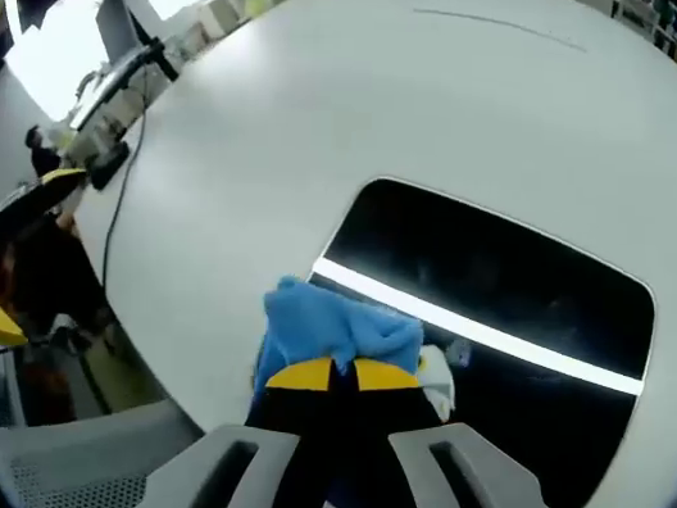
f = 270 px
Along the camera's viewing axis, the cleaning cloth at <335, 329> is 11.5 centimetres out.
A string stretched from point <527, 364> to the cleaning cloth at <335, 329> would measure 10.1 centimetres.
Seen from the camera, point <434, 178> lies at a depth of 16.7 centimetres.
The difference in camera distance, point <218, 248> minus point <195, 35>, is -260.5 centimetres.
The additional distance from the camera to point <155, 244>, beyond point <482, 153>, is 5.0 centimetres.
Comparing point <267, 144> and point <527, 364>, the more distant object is point <267, 144>.
